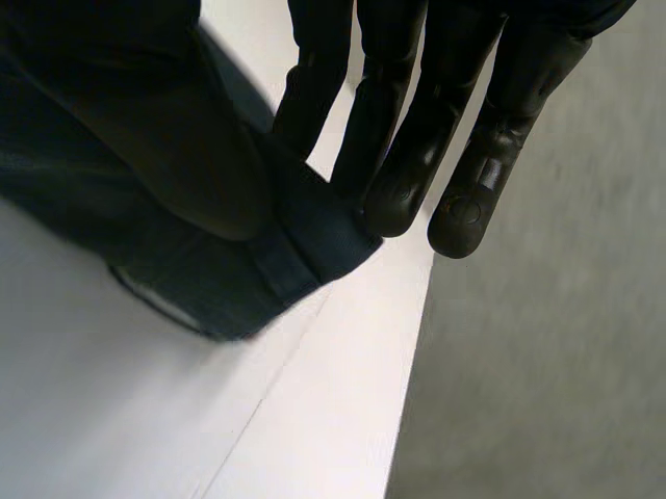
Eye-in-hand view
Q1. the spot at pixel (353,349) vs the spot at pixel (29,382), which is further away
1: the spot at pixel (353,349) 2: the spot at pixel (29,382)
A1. 1

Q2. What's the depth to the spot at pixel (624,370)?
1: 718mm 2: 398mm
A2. 1

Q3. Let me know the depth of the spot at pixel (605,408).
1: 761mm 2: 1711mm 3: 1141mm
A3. 1

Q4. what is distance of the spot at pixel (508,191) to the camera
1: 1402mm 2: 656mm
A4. 2

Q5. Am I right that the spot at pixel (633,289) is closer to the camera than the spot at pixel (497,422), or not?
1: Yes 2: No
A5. 1

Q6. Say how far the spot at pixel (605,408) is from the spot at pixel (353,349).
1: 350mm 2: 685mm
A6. 2

